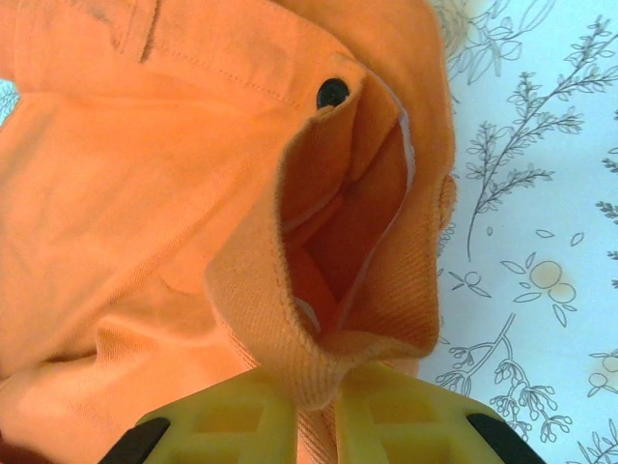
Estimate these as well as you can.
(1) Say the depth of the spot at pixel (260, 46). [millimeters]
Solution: 188 millimeters
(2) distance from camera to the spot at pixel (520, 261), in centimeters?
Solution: 17 centimeters
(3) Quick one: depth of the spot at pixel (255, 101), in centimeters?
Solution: 20 centimeters
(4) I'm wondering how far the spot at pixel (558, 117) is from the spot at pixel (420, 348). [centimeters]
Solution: 13 centimeters
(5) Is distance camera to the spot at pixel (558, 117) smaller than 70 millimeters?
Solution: nope
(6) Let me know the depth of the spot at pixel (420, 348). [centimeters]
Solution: 10 centimeters
